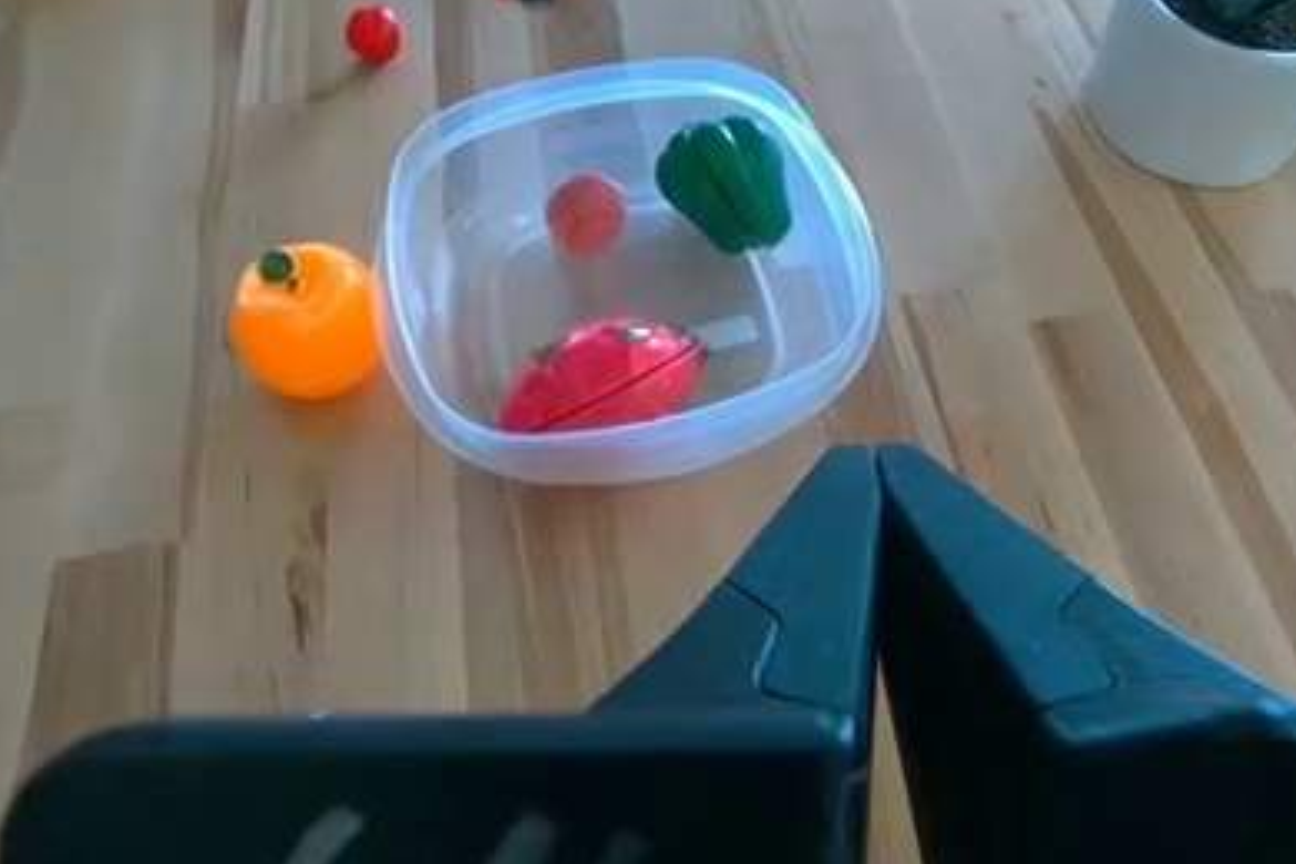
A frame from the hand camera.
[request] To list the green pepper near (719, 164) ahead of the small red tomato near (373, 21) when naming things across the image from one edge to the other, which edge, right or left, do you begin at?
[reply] right
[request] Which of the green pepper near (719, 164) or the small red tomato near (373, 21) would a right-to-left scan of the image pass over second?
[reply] the small red tomato
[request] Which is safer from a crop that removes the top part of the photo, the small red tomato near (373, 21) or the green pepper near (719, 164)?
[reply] the green pepper
